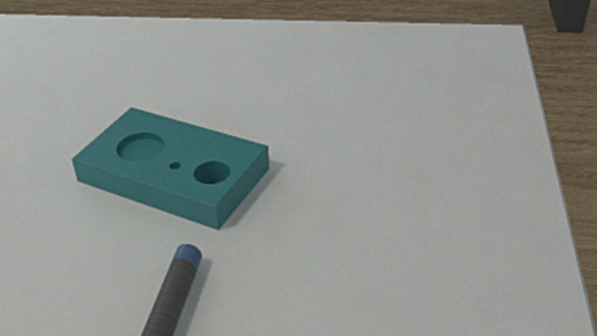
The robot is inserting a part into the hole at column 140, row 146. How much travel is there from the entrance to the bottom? 0.2 inches
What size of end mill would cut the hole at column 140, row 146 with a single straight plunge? 1.1 inches
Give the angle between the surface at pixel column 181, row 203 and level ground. 89°
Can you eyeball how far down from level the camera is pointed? 39°
